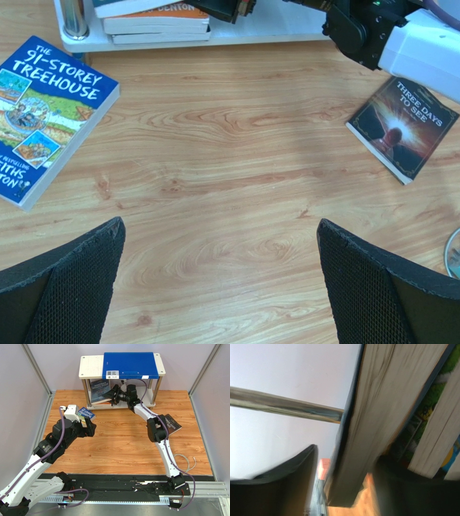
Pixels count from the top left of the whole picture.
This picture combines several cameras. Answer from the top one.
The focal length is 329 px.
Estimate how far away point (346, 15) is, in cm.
34.5
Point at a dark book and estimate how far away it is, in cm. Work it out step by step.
Location: (404, 127)
Edge pixels: (368, 100), (434, 151)
Apparent span = sqrt((434 - 368)^2 + (151 - 100)^2) = 83 px
Actual span ≈ 14.8 cm
Distance = focal length * actual span / apparent span = 329 * 14.8 / 83 = 58.7 cm
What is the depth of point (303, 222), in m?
0.482
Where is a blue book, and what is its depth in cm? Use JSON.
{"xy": [16, 117], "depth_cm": 39.0}
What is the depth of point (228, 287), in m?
0.424
